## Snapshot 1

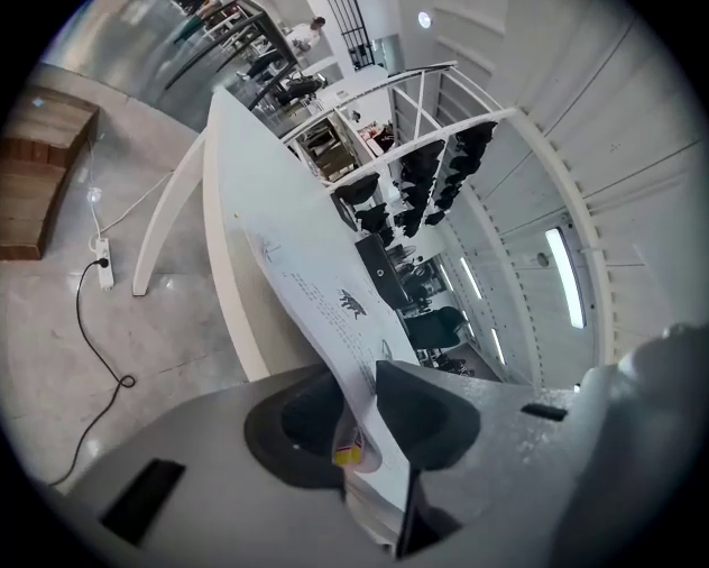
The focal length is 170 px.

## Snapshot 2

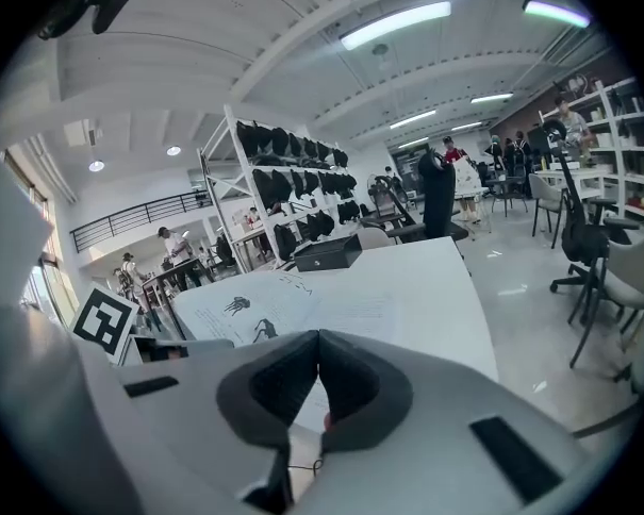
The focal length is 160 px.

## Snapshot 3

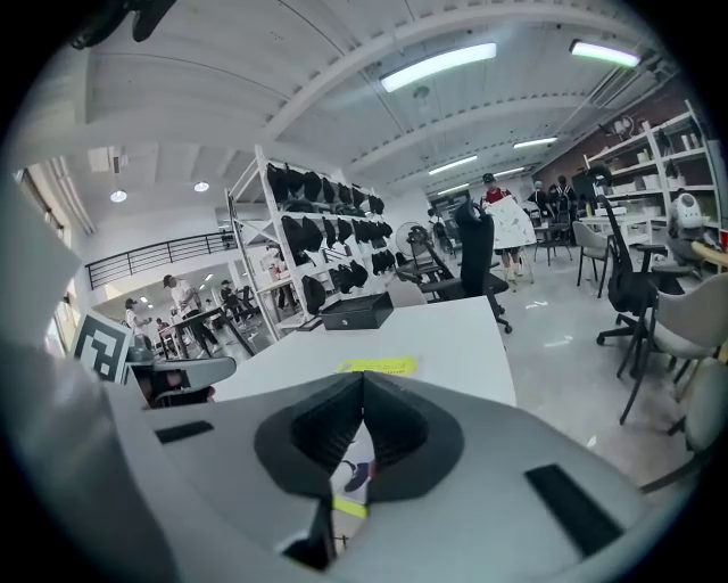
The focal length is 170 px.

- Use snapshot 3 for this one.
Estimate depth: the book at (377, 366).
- 1.1 ft
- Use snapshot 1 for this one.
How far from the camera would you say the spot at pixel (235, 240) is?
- 0.3 ft
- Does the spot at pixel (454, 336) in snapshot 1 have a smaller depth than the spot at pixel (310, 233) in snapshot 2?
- Yes
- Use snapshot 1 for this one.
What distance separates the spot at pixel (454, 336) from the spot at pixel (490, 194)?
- 9.1 ft
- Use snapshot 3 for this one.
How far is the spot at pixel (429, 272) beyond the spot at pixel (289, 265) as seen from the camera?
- 1.0 ft
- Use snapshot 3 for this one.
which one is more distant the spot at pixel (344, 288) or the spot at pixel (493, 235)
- The spot at pixel (344, 288)
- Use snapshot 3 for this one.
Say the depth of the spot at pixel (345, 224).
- 5.0 ft
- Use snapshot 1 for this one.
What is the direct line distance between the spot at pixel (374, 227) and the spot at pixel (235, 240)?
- 4.5 ft
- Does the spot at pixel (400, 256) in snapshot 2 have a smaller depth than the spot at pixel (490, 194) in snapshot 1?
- Yes
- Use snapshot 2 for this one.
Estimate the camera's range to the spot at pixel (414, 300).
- 0.9 ft
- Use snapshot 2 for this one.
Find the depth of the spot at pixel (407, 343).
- 0.6 ft
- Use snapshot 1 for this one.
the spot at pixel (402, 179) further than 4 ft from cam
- No
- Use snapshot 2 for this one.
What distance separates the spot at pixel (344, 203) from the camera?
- 6.6 ft
